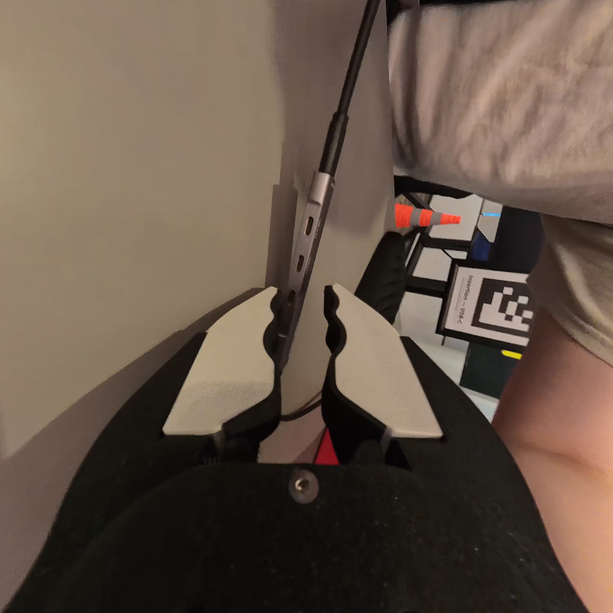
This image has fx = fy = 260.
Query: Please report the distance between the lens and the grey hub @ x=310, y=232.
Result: Roughly 12 centimeters
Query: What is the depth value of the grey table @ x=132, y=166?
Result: Roughly 8 centimeters
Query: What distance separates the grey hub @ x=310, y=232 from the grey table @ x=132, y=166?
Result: Roughly 7 centimeters
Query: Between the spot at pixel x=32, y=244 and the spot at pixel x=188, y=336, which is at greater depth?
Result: The spot at pixel x=188, y=336
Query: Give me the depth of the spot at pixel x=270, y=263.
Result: Roughly 14 centimeters
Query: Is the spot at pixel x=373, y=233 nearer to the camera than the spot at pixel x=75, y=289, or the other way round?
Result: The spot at pixel x=75, y=289
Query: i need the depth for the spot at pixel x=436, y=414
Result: Roughly 7 centimeters
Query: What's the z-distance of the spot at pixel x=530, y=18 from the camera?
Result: Roughly 19 centimeters
